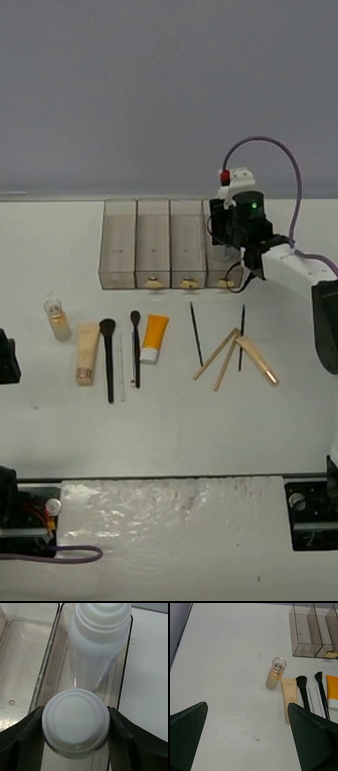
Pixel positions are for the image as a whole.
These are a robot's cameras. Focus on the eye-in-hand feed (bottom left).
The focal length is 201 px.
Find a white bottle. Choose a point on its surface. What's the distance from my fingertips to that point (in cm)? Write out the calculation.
Where the fingertips would meet: at (75, 711), depth ≈ 14.9 cm
White bottle: at (75, 722), depth ≈ 11.1 cm
Ahead = object depth − fingertip depth = 11.1 − 14.9 = -3.8 cm
Right of the fingertips ≈ 0.0 cm
Down from the fingertips ≈ 0.1 cm
Total distance = √(ahead² + right² + down²) = √((-3.8)² + 0.0² + 0.1²) = 3.8 cm
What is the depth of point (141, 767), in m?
0.062
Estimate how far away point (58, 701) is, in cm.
11.6
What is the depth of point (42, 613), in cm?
25.3
